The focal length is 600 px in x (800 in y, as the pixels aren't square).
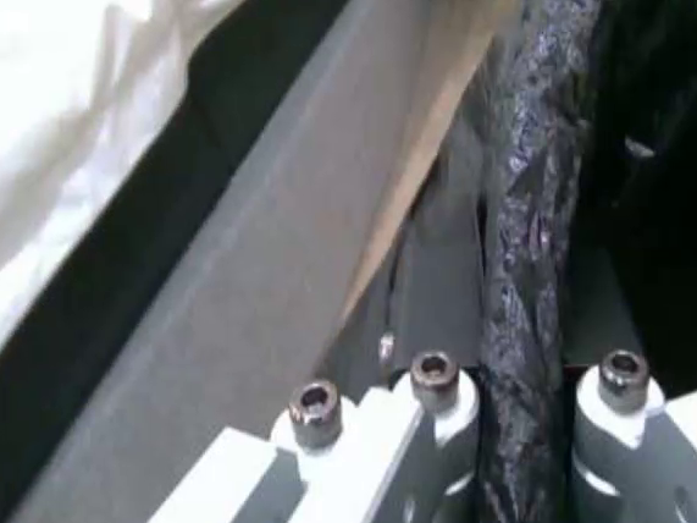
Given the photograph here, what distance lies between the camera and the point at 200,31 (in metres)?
0.573

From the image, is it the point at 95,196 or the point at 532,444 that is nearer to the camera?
the point at 532,444

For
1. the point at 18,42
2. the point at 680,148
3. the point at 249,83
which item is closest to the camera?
the point at 680,148

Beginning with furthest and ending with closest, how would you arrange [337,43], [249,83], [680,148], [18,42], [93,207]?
[337,43], [249,83], [93,207], [18,42], [680,148]

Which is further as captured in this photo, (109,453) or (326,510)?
(109,453)

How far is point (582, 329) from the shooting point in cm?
10.2

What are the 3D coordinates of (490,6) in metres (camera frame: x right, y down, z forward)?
(0.272, -0.366, 1.110)

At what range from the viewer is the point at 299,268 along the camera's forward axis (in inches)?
27.45

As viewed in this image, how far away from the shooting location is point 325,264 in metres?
0.735

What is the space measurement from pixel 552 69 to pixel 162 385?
506mm

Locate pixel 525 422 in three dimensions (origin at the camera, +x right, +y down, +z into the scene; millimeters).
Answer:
(28, 19, 93)

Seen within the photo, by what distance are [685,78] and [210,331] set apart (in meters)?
0.509

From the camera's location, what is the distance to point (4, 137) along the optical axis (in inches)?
16.09

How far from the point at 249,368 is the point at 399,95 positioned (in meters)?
0.451

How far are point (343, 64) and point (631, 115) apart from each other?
67.7 centimetres

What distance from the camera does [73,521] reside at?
502 mm

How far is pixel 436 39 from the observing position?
1109 mm

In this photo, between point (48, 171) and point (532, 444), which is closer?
point (532, 444)

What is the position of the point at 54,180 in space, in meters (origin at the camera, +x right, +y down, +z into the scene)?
(-0.196, -0.042, 0.442)

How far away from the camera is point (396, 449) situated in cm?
8.3

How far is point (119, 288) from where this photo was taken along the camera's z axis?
52.7cm

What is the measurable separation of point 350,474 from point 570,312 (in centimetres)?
4.8

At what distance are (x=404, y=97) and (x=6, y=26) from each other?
637 mm
